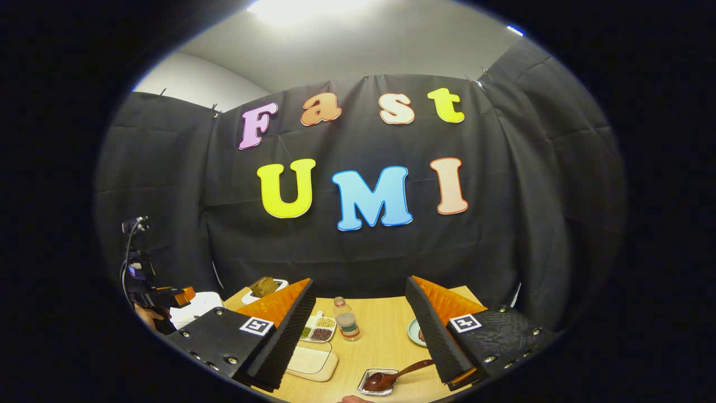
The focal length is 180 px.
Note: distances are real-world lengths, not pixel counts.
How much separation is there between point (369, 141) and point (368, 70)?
1.871 meters

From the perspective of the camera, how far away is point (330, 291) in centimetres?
82.6

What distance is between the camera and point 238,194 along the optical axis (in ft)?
2.744

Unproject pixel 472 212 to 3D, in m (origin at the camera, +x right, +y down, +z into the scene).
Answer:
(0.560, 0.048, 0.773)

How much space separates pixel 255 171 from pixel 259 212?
0.846ft

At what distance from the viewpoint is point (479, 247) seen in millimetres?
746

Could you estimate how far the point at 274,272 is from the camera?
2.775 feet

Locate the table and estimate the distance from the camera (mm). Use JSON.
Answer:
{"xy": [386, 335], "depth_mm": 442}

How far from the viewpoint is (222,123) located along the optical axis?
783 millimetres

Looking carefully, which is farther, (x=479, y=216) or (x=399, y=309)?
(x=479, y=216)

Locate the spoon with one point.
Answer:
[388,380]

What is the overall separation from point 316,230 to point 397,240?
1.287 feet

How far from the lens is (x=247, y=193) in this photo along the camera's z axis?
33.29 inches

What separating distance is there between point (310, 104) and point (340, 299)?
3.644 ft

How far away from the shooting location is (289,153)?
88.0cm

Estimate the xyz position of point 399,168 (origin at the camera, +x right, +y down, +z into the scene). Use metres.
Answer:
(0.189, -0.197, 0.839)

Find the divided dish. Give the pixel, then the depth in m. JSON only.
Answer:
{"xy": [318, 330], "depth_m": 0.483}

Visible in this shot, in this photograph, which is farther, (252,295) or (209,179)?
(209,179)

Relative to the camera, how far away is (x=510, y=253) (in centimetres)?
68.9

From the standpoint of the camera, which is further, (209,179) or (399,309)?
(209,179)
